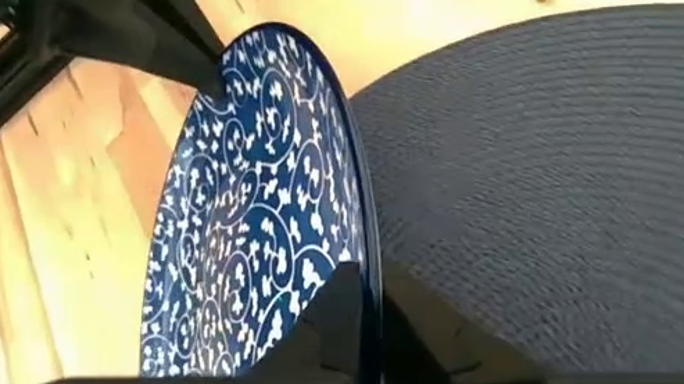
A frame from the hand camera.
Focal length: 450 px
The z-distance from the camera to the surface at x=638, y=318 is 17 centimetres.
Seen from the camera, the surface at x=405, y=178 lies at a depth of 23 centimetres.
From the viewpoint of this photo, the surface at x=421, y=176 is 23 centimetres away.
Out of the surface at x=604, y=338 and the surface at x=450, y=70, closest to the camera is the surface at x=604, y=338.
The distance from the camera to the surface at x=348, y=264 comes out to 10 centimetres.
The straight-line distance between the surface at x=421, y=176 and the surface at x=171, y=54 is 13 centimetres.
